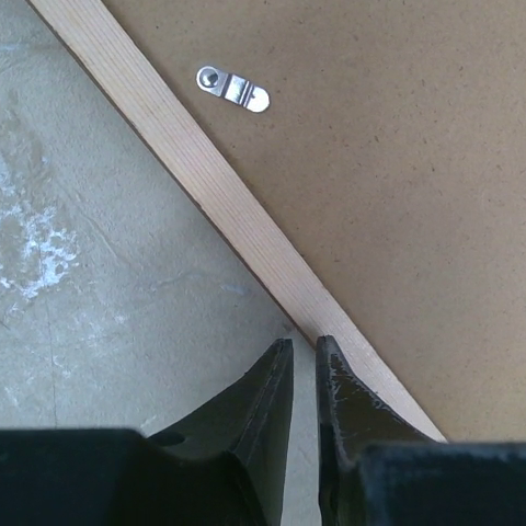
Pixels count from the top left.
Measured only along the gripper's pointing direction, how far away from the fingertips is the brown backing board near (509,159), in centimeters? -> The brown backing board near (509,159): 6.9 centimeters.
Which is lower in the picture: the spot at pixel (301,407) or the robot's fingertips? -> The spot at pixel (301,407) is lower in the picture.
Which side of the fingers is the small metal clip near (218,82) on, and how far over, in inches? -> 1.1 inches left to line up with the small metal clip near (218,82).
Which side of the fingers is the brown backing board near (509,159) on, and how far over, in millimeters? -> 76 millimeters right, more or less.
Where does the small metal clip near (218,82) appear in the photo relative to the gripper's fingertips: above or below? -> The small metal clip near (218,82) appears above the gripper's fingertips in the photo.
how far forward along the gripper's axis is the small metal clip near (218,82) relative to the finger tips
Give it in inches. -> 2.4 inches from the fingertips.
